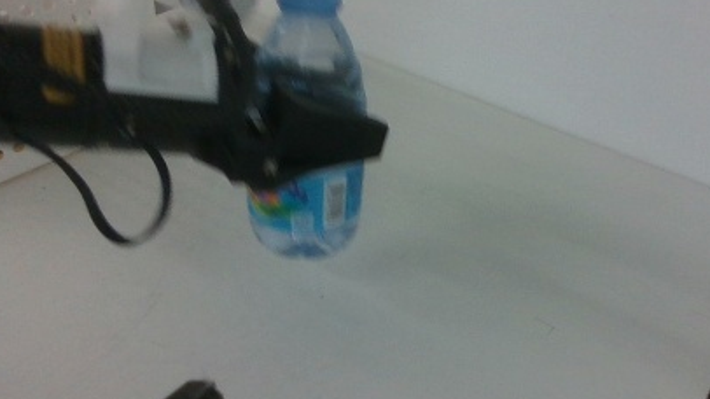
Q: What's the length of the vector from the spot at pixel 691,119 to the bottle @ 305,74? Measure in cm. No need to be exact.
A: 34
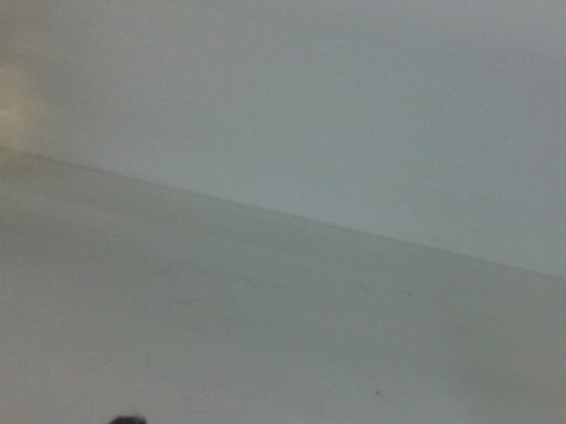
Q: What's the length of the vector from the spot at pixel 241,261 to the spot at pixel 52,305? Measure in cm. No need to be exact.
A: 14
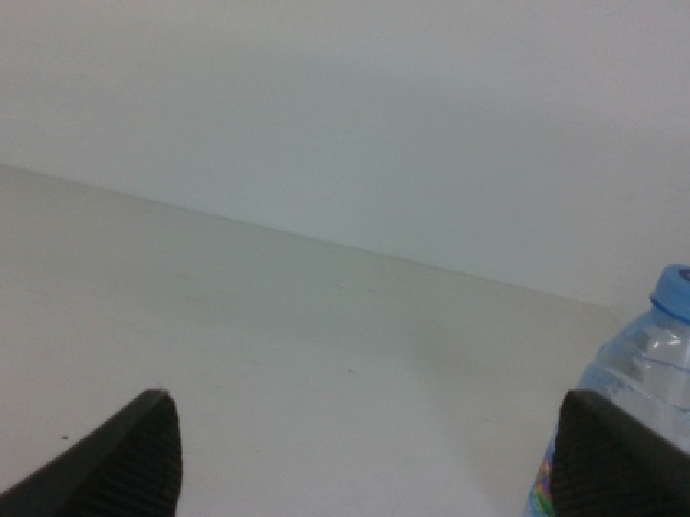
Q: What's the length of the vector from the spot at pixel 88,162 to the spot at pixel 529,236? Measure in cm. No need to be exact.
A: 45
